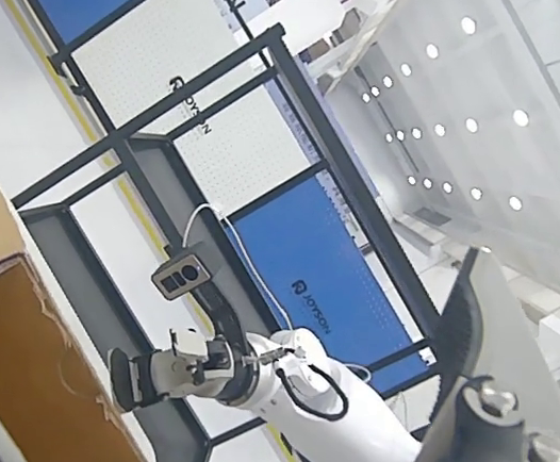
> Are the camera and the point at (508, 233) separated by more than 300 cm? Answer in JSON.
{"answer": true}
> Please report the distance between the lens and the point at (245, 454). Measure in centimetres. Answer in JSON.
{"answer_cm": 273.6}
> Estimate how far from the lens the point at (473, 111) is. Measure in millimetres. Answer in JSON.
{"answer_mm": 6308}
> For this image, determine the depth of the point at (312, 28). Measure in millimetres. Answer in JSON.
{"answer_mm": 5412}
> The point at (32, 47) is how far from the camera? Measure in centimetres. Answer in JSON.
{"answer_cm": 292.1}
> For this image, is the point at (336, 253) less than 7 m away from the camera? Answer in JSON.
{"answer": true}
